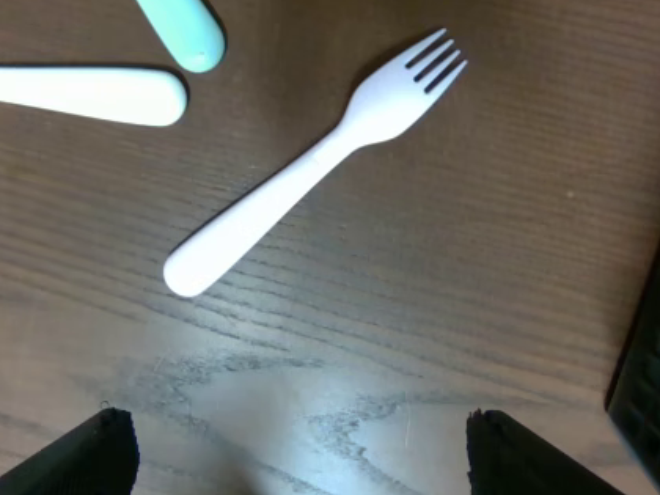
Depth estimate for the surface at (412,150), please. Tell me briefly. Close to 22.2 centimeters.
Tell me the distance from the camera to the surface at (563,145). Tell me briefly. About 22.4 centimeters from the camera.
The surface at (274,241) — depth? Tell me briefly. The depth is 22.9 centimeters.
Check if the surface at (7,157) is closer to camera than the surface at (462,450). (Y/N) Y.
